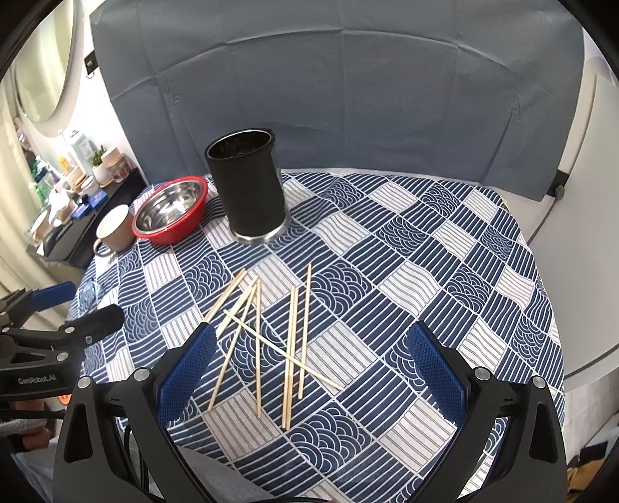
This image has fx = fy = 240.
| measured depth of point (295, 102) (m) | 0.393 |
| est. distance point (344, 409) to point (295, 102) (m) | 0.507 |
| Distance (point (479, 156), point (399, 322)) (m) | 0.424 |
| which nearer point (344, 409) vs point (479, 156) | point (344, 409) |
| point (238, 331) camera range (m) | 0.302 |
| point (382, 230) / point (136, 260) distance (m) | 0.486 |
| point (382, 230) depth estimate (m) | 0.401 |
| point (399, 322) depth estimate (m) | 0.295 |
